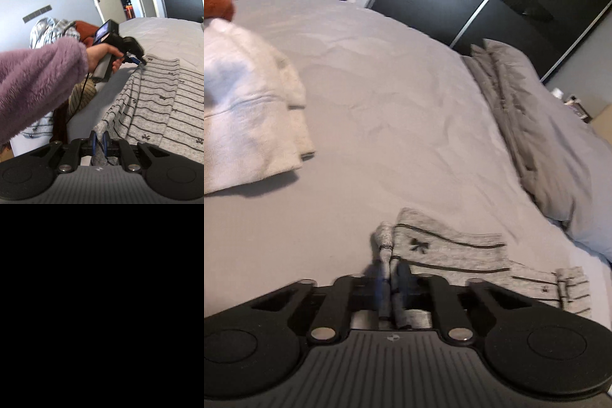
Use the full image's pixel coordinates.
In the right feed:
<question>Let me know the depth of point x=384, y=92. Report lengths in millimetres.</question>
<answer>336 millimetres</answer>
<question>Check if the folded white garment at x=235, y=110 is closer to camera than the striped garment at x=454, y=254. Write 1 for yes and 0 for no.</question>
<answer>1</answer>
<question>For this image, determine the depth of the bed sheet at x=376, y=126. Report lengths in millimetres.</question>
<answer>272 millimetres</answer>
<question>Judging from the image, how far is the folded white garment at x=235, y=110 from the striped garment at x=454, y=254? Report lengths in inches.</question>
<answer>8.1 inches</answer>
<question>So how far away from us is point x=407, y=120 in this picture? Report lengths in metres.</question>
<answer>0.317 metres</answer>
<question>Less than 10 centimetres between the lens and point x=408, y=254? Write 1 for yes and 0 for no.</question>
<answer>0</answer>
